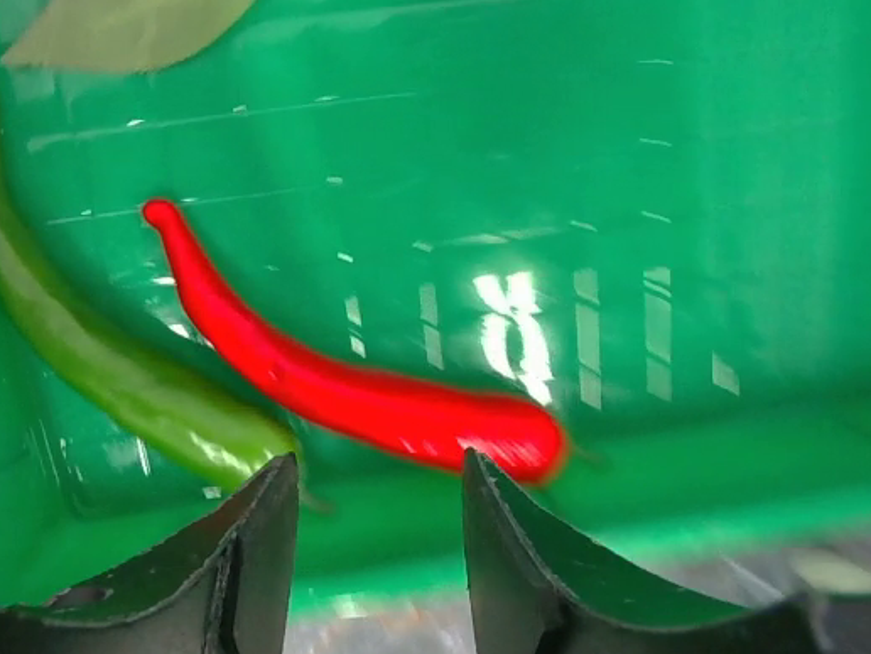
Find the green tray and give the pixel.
column 681, row 147
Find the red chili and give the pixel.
column 360, row 387
